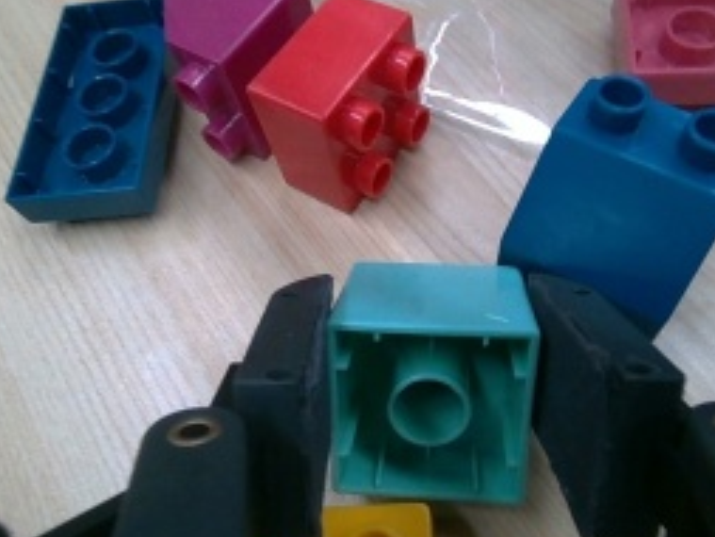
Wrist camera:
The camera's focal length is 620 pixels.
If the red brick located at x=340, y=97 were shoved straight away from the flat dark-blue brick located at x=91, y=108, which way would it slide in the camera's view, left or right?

Right

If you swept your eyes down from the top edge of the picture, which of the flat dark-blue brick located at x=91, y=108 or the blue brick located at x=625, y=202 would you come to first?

The flat dark-blue brick

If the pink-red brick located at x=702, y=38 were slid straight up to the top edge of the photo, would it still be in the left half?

No

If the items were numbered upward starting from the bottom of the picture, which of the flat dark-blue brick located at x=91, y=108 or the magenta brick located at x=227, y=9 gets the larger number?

The magenta brick

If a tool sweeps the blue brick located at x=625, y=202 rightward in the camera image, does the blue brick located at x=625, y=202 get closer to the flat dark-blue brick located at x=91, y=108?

No

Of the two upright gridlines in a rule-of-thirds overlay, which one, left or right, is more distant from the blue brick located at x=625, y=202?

Left

